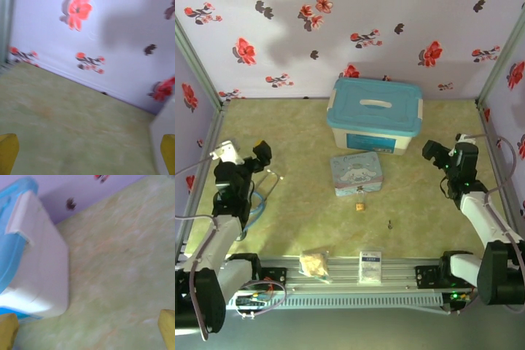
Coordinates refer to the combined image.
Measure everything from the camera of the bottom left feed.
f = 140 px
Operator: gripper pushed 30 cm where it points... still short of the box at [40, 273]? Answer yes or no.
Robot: No.
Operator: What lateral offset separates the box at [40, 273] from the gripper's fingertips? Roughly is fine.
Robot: Estimate: 7 cm left.
